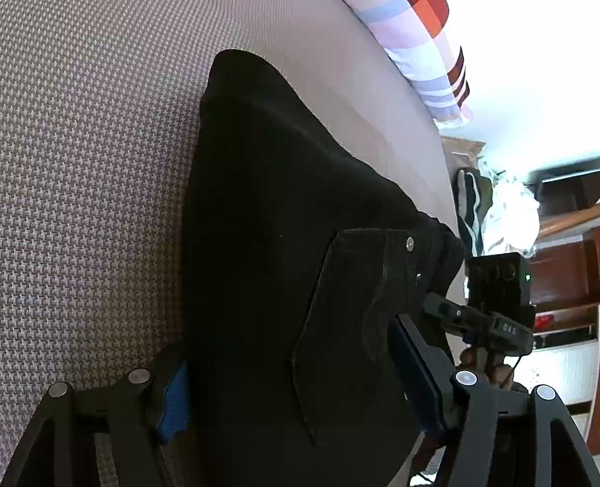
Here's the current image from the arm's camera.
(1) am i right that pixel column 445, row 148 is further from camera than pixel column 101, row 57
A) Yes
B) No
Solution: A
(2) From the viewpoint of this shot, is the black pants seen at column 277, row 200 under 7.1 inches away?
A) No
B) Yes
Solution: B
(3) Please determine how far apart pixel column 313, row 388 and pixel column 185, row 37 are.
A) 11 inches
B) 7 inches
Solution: B
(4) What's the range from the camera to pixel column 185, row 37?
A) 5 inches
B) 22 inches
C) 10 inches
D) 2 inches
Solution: A
